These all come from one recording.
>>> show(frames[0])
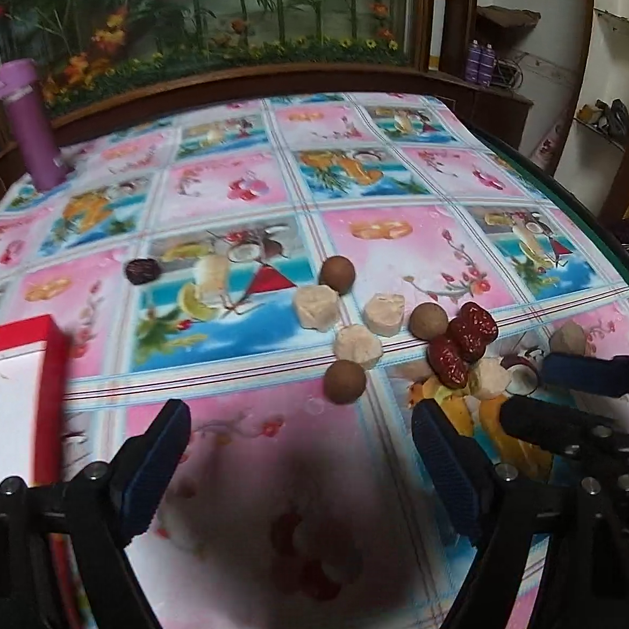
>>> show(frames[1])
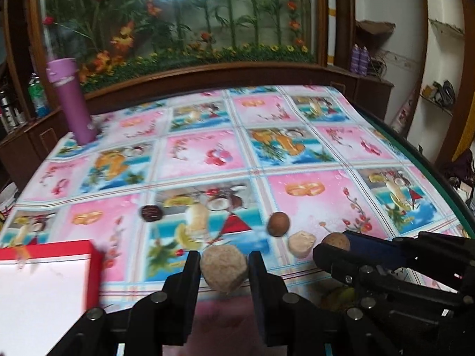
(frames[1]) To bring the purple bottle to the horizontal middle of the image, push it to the right.
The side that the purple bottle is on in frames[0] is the left.
